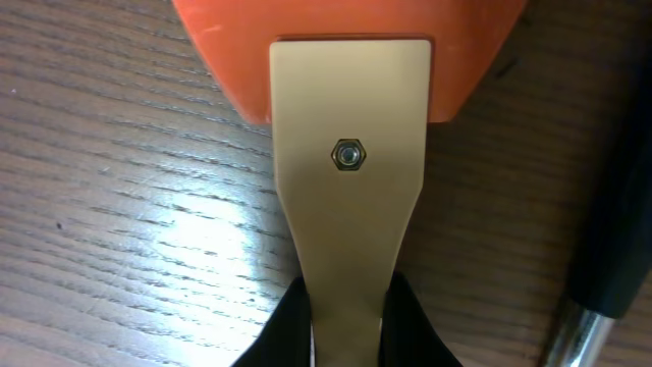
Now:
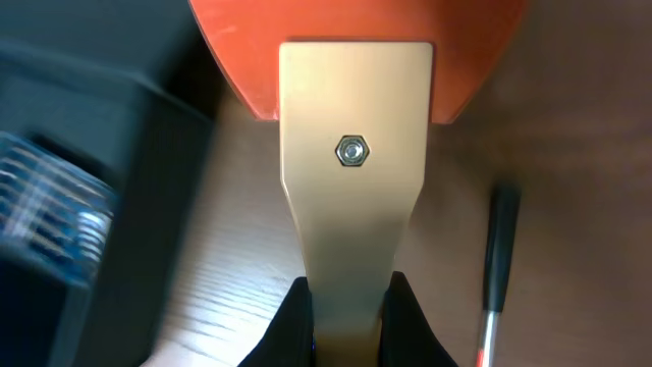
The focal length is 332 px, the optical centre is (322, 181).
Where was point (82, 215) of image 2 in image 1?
out of view
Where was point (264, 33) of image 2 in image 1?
moved
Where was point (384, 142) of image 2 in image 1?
moved
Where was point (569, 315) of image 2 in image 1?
out of view
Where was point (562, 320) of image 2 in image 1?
out of view
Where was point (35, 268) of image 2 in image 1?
out of view
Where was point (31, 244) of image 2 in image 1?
out of view
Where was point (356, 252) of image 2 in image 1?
moved
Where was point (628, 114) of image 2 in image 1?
out of view
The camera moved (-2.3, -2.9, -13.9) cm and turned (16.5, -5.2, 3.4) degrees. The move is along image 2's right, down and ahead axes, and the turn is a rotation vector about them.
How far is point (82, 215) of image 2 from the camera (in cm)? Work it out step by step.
Match in image 1: out of view, so can't triangulate
Depth ≈ 24.4 cm
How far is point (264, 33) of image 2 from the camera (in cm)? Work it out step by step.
Match in image 1: it moved, so can't triangulate
Depth ≈ 7.4 cm
